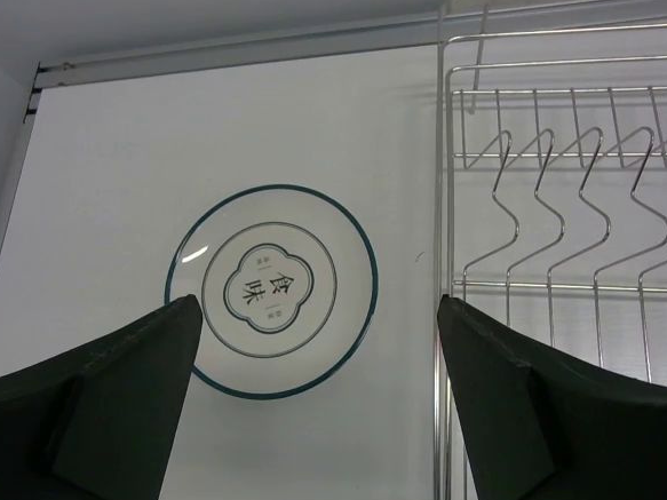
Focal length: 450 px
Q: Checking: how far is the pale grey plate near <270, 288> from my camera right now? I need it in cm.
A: 38.5
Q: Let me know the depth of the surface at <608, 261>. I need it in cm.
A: 34.6
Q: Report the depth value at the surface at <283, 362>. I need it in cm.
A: 36.2
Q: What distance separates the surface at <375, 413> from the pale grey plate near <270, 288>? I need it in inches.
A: 5.3
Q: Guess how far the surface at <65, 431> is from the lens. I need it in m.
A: 0.078
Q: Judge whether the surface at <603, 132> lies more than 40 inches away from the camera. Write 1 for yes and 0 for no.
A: 0
